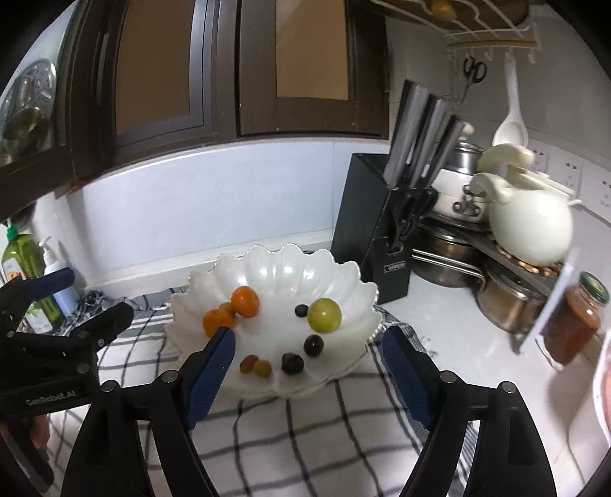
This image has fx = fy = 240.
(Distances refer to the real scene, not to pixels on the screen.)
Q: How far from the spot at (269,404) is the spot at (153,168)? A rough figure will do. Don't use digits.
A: forty centimetres
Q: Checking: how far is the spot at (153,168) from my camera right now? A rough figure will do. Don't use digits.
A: thirty-one centimetres
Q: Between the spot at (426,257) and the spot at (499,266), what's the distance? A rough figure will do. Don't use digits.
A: thirteen centimetres
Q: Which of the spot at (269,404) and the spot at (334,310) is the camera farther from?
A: the spot at (334,310)
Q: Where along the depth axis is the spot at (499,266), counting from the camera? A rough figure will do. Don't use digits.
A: twenty-eight centimetres
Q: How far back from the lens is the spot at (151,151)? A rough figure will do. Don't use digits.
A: thirty-eight centimetres
